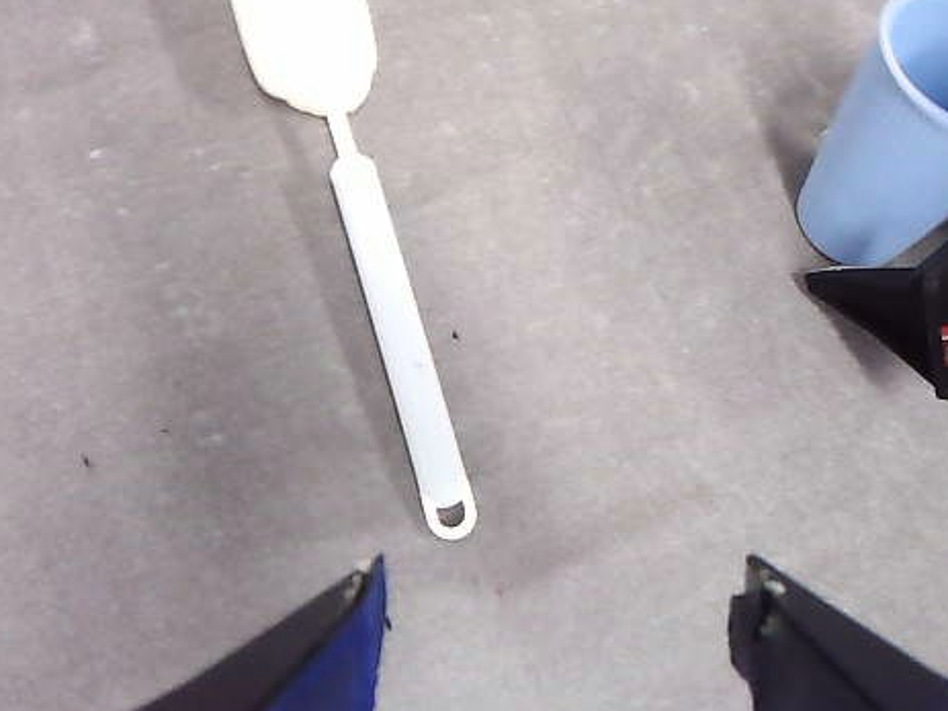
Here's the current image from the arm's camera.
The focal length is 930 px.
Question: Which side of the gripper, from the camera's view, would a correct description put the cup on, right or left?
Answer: right

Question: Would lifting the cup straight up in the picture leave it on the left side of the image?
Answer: no

